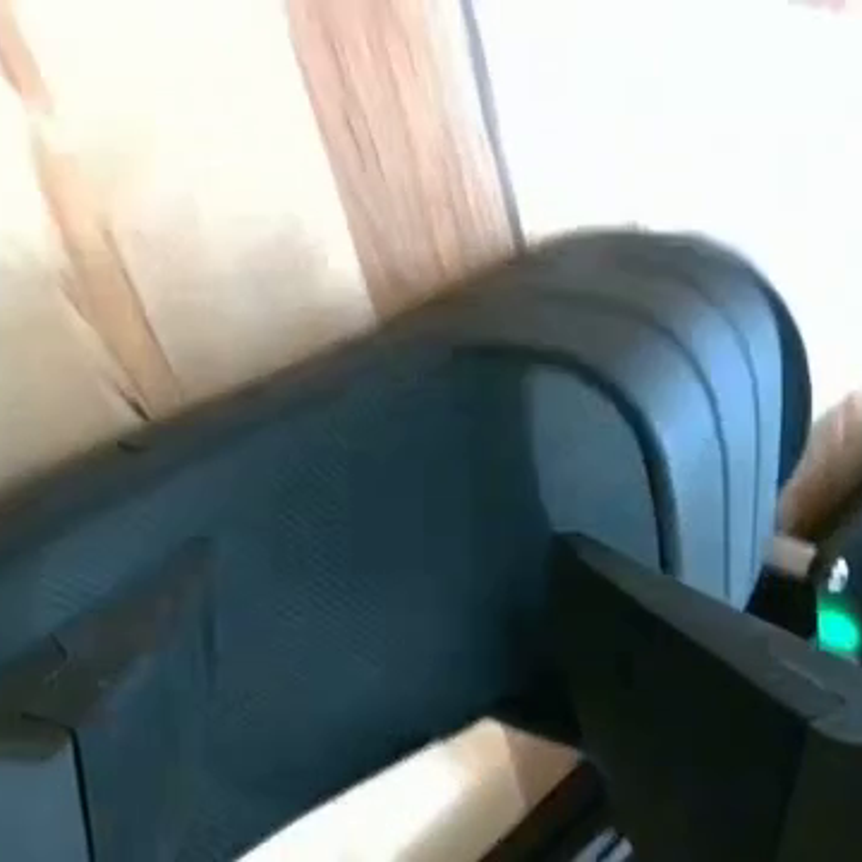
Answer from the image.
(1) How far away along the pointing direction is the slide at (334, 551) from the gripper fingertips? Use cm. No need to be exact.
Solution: 2 cm in the pointing direction.
